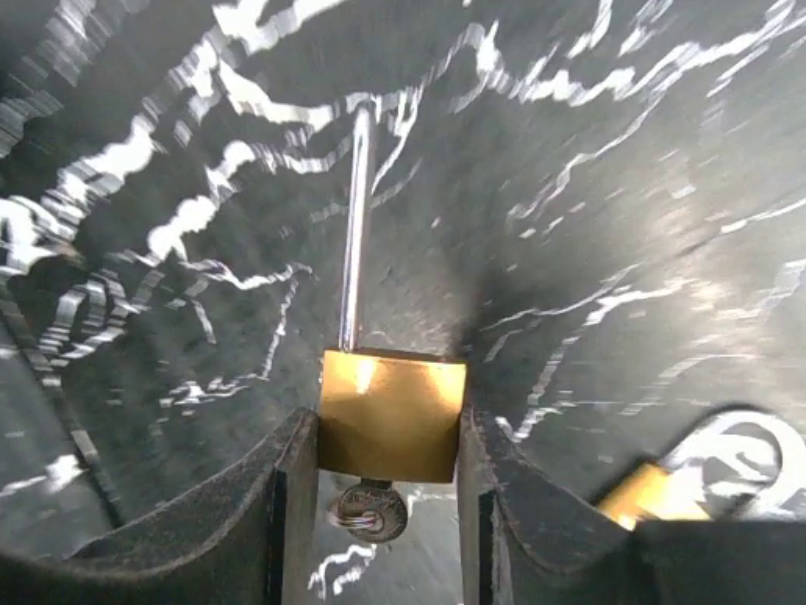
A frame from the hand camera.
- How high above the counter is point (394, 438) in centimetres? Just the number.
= 8.5
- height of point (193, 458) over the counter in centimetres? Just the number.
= 0.0
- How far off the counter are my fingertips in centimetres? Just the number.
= 7.5
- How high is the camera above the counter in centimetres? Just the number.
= 21.5
